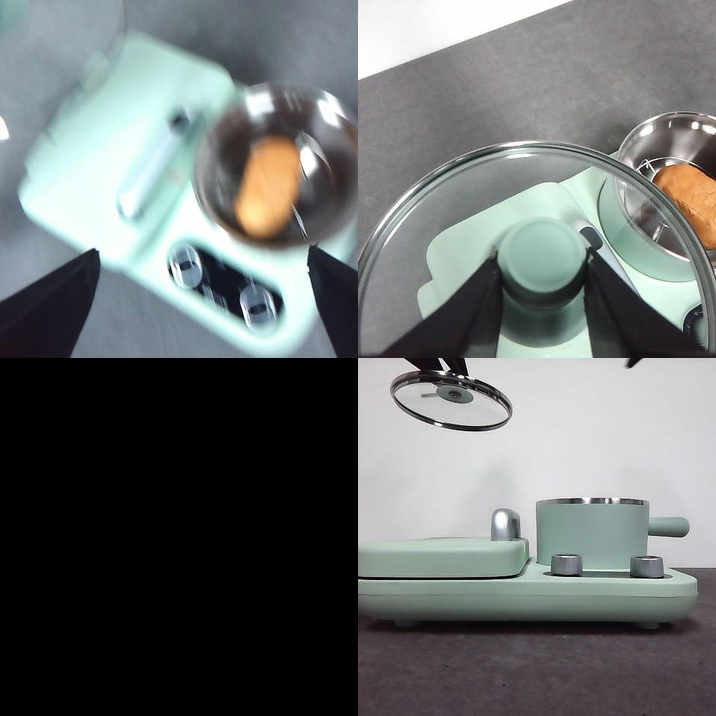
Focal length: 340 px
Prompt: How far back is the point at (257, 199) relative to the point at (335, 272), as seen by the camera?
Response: The point at (257, 199) sits deeper in the scene than the point at (335, 272), by 7.5 inches.

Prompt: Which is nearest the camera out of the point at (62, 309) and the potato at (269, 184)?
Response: Depth-wise, of the point at (62, 309) and the potato at (269, 184), the nearer is the point at (62, 309).

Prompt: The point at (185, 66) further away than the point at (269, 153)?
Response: yes

